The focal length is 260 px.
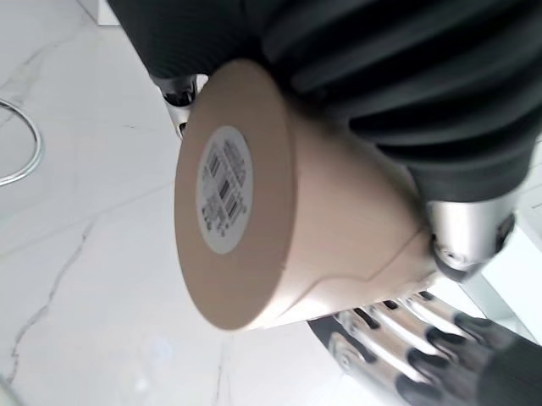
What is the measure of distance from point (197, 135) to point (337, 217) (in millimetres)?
61

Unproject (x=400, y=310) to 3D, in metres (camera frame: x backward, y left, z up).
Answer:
(-0.146, -0.068, -0.052)

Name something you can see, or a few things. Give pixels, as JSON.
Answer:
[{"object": "cup", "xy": [279, 219]}]

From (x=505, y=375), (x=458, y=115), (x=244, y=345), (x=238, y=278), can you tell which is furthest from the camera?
(x=244, y=345)

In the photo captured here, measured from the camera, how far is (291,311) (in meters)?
0.077

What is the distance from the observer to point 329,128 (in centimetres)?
7.0

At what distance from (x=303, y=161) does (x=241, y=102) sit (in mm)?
29

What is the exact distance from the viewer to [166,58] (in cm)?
8.4

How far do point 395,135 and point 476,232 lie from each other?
4.3 cm

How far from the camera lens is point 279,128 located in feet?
0.218

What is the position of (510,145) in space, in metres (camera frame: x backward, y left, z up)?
(-0.056, -0.049, 0.015)

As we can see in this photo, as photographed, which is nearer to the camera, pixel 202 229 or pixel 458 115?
pixel 458 115

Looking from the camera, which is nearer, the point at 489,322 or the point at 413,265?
the point at 413,265

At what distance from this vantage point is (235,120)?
0.080m

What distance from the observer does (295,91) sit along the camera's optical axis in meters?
0.068

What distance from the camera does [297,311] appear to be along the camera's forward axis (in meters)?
0.078

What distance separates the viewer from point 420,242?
9.6 cm

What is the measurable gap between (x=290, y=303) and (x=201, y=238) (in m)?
0.042
